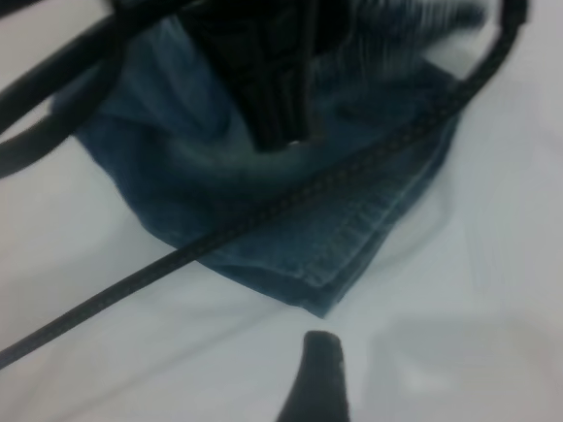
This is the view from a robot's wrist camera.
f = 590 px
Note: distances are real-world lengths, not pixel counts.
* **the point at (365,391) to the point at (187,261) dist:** 6.0 inches
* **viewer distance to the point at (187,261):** 16.8 inches
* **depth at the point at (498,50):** 17.5 inches
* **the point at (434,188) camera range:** 16.8 inches
